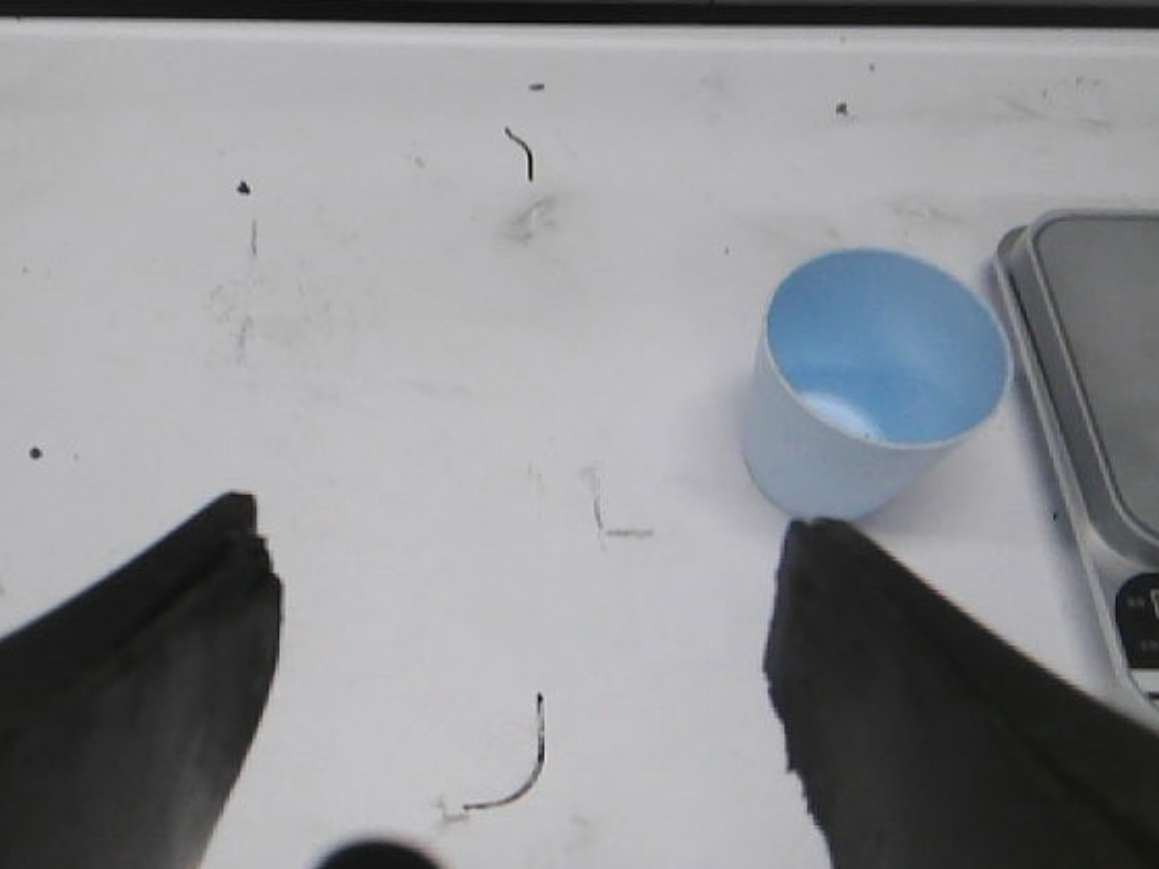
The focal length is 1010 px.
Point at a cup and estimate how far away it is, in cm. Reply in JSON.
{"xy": [882, 358], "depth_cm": 36.7}
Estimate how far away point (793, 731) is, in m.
0.107
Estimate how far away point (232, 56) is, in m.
0.488
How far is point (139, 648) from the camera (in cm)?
8.2
